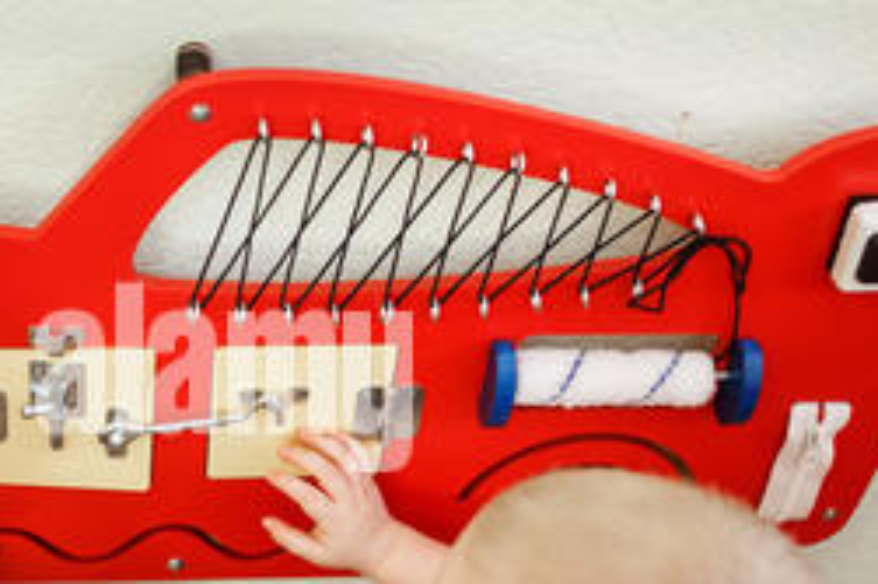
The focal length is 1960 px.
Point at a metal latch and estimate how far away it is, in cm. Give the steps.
Location: (250, 407)
Endpoints: (99, 438), (306, 396)
Apparent size = √((306 − 99)² + (438 − 396)²) = 211 px
Actual size ≈ 10.2 cm
Distance from the camera = focal length × actual size ÷ apparent size = 1960 × 10.2 ÷ 211 = 94.7 cm
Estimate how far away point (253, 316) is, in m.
0.94
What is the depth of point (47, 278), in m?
0.90
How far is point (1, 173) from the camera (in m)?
0.90
